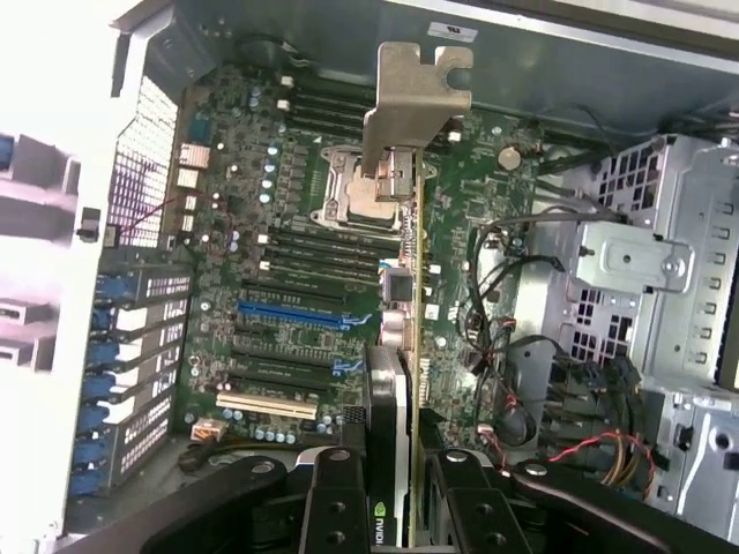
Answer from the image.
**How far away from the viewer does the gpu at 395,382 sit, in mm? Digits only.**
132

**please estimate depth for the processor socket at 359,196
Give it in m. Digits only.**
0.392

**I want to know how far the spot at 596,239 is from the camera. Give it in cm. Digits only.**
32.9

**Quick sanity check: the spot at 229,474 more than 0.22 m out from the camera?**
No

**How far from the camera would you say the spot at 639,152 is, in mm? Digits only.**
367

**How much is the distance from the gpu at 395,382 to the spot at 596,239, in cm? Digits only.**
26.0

